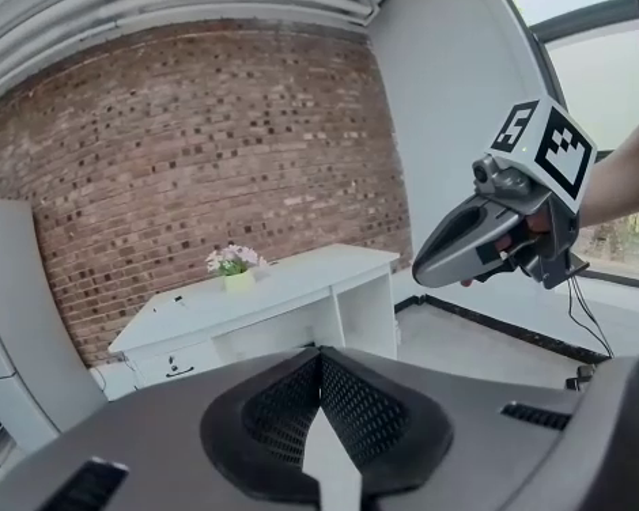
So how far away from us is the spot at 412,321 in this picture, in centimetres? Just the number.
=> 167.8
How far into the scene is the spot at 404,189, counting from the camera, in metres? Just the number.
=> 1.715
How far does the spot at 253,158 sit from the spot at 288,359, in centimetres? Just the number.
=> 135.8
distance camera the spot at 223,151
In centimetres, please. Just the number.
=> 111.9
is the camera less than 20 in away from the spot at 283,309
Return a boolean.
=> false
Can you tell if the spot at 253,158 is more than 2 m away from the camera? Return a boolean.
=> false
